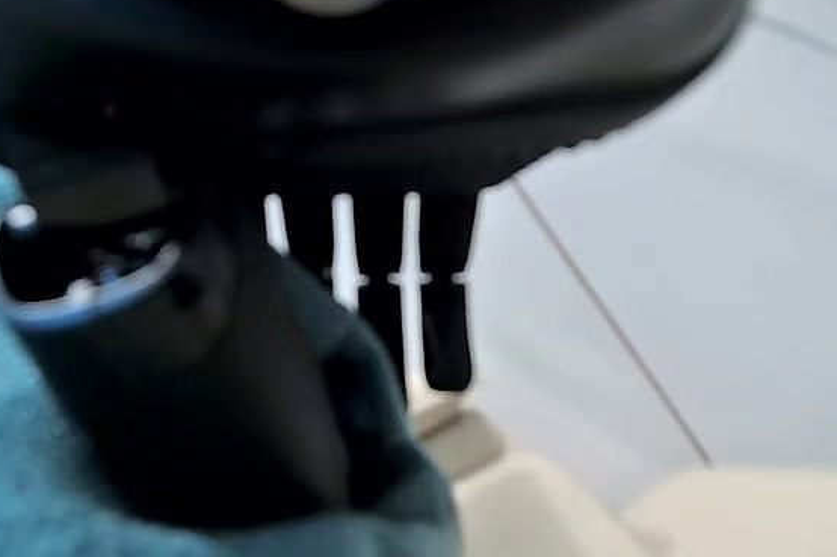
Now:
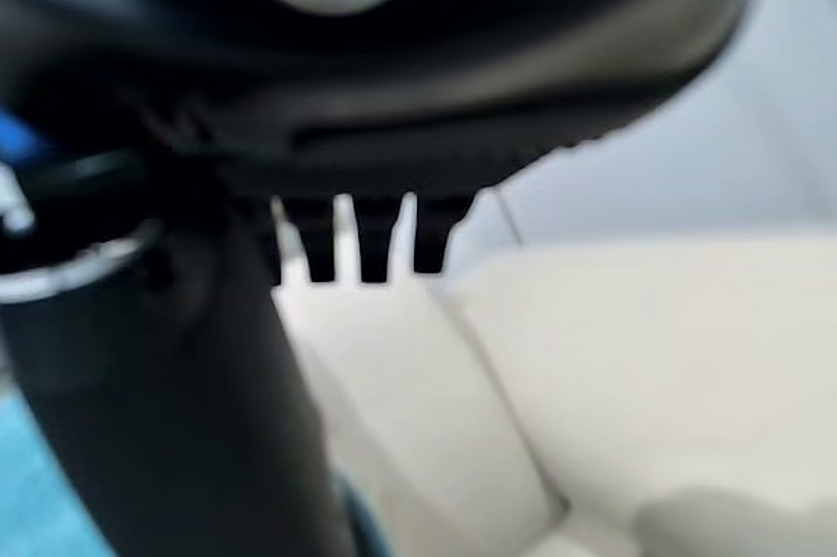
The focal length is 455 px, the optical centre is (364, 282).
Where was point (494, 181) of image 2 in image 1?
on the gripper
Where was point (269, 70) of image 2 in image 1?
on the gripper
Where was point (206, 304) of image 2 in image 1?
on the gripper
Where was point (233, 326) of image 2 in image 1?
on the gripper
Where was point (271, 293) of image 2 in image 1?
on the gripper
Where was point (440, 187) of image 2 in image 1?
on the gripper
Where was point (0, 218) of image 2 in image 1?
on the gripper
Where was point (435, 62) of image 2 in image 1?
on the gripper
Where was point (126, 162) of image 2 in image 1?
on the gripper
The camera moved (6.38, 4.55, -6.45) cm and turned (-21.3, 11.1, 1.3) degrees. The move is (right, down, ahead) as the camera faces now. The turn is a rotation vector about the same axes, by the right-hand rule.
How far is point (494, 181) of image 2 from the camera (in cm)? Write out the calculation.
Same point in image 1: it moves with the camera, so can't triangulate
Depth by eye ≈ 6.5 cm
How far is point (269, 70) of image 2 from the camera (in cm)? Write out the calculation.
Same point in image 1: it moves with the camera, so can't triangulate
Depth by eye ≈ 4.1 cm
